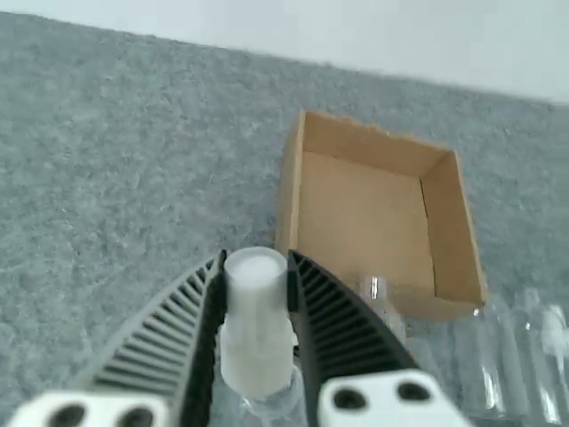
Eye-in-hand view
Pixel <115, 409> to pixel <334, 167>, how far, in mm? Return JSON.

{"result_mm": 400}

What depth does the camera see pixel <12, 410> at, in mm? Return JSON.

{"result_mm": 261}

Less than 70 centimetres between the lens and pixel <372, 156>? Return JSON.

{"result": true}

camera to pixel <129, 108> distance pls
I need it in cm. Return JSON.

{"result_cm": 42.9}

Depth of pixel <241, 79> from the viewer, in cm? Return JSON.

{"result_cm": 49.8}

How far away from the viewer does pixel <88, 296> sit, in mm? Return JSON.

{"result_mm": 311}

